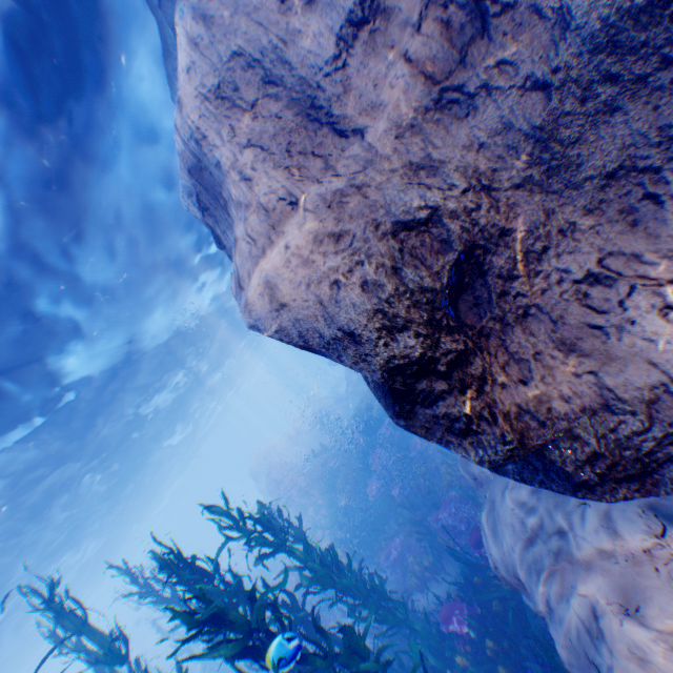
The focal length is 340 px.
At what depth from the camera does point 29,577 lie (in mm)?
18656

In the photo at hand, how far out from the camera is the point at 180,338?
17797 millimetres

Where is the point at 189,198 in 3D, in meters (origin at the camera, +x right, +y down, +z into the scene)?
(-2.15, -2.02, 4.92)

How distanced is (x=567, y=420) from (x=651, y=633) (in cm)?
189

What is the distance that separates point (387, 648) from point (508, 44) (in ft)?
40.4

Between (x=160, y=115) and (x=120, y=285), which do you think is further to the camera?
(x=120, y=285)

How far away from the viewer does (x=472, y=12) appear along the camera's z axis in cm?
291

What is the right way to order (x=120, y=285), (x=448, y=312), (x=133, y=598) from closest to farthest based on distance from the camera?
(x=448, y=312) < (x=120, y=285) < (x=133, y=598)

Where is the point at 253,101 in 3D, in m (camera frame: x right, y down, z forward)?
(-0.99, -2.82, 4.04)

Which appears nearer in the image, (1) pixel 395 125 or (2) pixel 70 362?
(1) pixel 395 125

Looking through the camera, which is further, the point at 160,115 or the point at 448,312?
the point at 160,115

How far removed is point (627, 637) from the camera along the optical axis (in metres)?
2.78

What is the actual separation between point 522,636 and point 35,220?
12.5 m

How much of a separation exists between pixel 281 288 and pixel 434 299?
4.28 feet

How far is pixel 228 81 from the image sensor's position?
4.09 m

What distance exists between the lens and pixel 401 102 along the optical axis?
3.30m

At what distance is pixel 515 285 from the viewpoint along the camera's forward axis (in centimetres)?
296

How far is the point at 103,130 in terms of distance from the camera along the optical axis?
7055mm

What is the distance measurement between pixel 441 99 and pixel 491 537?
5.54 meters

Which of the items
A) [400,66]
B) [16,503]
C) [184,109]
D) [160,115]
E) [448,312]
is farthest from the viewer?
[16,503]

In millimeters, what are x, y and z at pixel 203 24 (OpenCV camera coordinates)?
(-1686, -3952, 4266)

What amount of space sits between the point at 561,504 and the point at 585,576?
641 millimetres

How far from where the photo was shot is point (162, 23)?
20.8 feet
